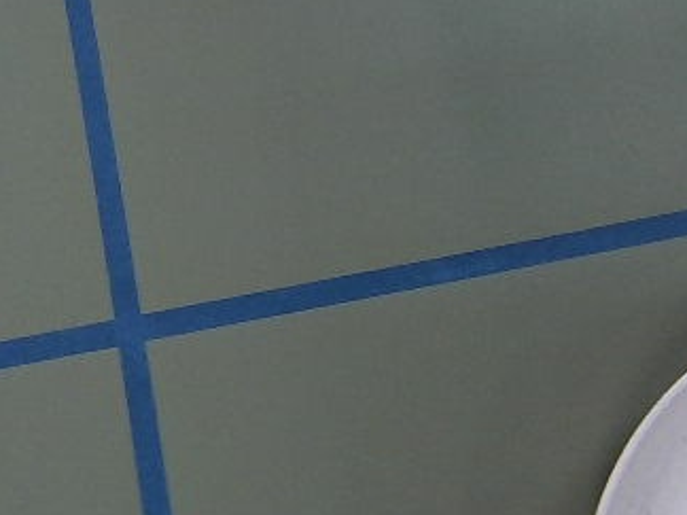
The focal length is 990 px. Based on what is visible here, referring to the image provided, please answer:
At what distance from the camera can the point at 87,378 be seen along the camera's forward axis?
36.0cm

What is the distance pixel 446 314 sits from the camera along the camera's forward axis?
1.247 feet

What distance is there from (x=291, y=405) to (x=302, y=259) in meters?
0.054

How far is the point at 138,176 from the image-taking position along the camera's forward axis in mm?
373

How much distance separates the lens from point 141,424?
360mm

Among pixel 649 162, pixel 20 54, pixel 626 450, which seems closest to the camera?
pixel 626 450

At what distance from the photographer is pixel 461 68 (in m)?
0.396

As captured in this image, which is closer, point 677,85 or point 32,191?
point 32,191

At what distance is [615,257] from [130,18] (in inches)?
8.35

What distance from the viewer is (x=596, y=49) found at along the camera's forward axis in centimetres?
40.4

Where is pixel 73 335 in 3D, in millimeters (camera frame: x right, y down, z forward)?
(-100, 29, 361)

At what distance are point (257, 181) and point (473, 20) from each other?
11.1cm

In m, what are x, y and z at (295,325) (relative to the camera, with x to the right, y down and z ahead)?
(-0.018, 0.025, 0.372)

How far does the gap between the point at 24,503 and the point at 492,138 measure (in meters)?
0.223

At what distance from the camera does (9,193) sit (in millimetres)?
366

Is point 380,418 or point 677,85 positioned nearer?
point 380,418

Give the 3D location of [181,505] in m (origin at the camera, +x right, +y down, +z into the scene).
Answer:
(-0.058, 0.089, 0.357)

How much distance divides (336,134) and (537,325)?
4.17 inches

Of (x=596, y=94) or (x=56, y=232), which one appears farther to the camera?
(x=596, y=94)

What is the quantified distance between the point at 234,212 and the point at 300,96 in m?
0.054

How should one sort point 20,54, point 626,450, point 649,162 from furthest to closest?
point 649,162, point 20,54, point 626,450

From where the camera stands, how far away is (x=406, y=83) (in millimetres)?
392

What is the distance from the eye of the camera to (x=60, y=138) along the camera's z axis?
0.371 metres
